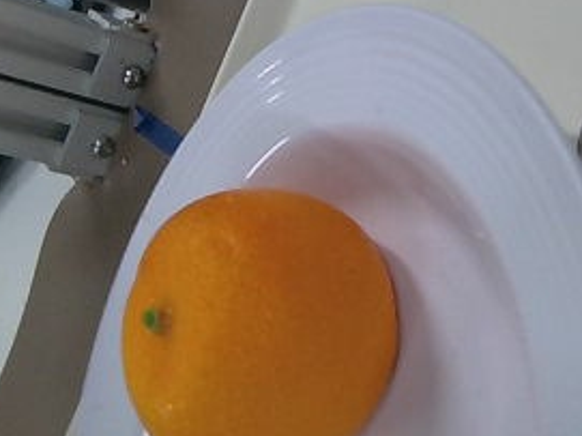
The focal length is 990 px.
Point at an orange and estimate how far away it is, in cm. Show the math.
Position in the image: (260, 331)
Edge pixels: (123, 335), (400, 335)
Size in pixels = 400 - 123 = 277 px
Physical size ≈ 5.9 cm
Distance = focal length * physical size / size in pixels = 990 * 5.9 / 277 = 21.1 cm
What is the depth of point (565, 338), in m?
0.16
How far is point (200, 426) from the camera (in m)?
0.20
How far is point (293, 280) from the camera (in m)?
0.20
